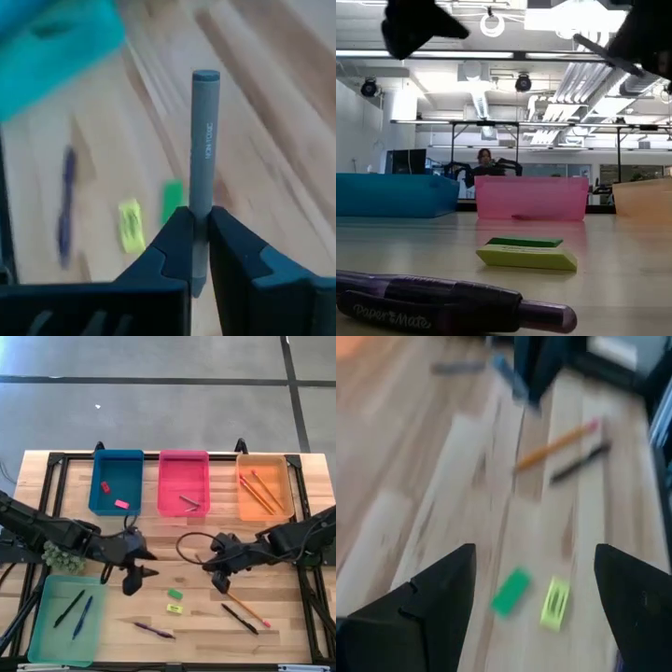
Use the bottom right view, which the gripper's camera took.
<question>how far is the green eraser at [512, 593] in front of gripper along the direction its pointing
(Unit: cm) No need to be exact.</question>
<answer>16</answer>
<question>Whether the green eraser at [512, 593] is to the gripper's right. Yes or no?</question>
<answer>no</answer>
